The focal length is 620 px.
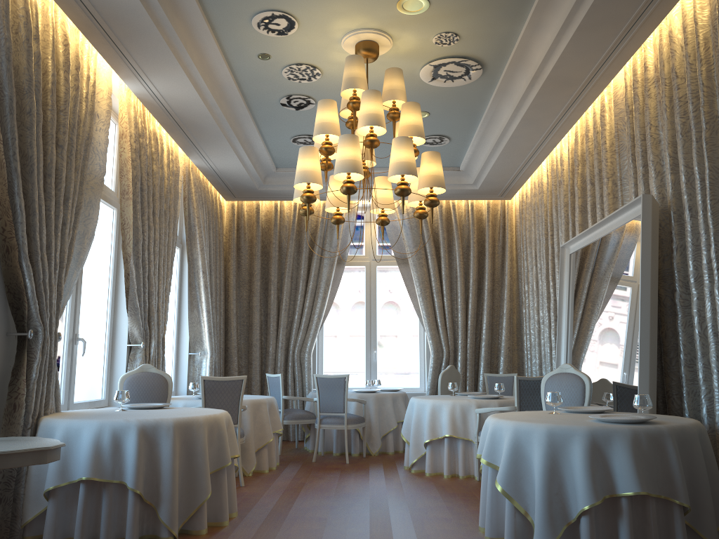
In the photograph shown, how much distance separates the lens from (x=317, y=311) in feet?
34.0

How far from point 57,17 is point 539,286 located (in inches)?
278

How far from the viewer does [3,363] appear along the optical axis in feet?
15.1

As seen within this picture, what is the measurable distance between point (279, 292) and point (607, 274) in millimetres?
6071

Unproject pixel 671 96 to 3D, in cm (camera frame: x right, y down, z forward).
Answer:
(269, -149, 536)

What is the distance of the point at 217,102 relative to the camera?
699 centimetres

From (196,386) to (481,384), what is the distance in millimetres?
4687

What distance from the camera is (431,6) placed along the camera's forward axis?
5.46 meters

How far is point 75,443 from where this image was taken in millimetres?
4339

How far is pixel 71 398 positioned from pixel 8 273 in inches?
75.1

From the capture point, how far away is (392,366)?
1716 cm

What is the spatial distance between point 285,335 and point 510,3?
6.55m

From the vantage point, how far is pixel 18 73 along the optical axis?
4636 mm

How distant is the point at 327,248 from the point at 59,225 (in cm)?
591

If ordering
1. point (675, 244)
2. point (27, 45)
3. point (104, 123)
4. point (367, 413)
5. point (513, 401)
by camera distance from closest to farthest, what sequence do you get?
1. point (27, 45)
2. point (675, 244)
3. point (104, 123)
4. point (513, 401)
5. point (367, 413)

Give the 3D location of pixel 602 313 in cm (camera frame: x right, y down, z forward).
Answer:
(238, 43, 609)

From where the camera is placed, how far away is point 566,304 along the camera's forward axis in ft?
23.7

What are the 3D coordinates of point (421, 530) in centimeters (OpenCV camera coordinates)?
(46, 193, 459)

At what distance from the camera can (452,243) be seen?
10832mm

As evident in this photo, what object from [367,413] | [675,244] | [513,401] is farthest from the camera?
[367,413]

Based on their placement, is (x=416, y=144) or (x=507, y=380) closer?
(x=416, y=144)

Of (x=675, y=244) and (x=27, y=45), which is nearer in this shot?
(x=27, y=45)

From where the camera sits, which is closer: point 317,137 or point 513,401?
point 317,137
